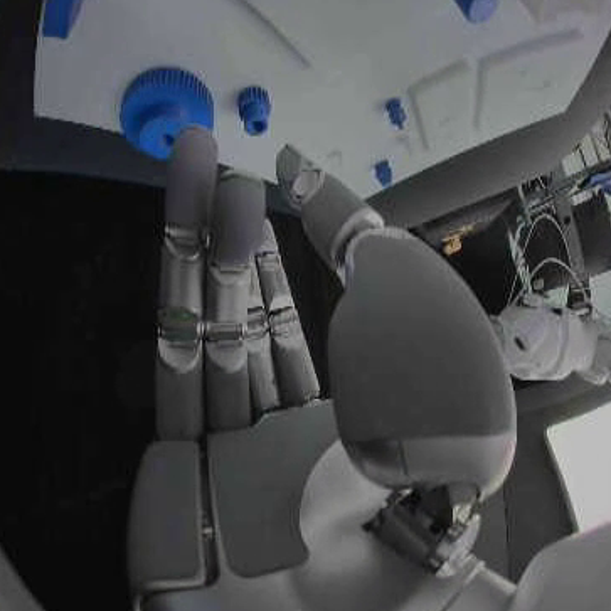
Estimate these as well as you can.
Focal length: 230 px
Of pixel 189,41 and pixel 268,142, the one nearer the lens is pixel 189,41.
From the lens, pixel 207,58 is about 0.086 m away.
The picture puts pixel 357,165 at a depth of 0.236 m.
